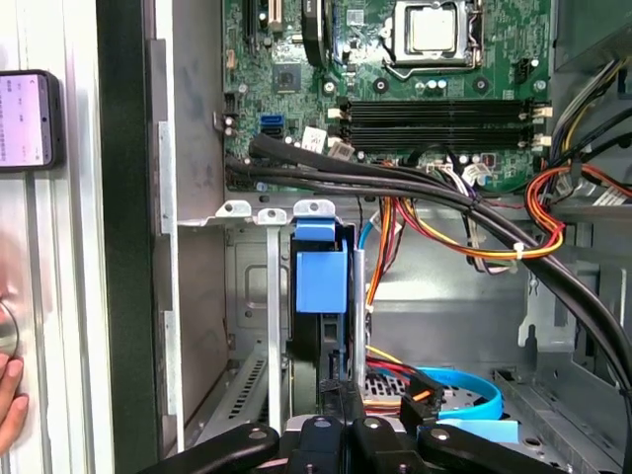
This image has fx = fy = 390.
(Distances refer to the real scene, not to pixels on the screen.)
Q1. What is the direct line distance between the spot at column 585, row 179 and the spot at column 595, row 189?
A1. 1 cm.

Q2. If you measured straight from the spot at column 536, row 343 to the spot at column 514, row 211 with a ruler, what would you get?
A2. 10 cm.

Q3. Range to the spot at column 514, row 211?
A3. 30 cm.

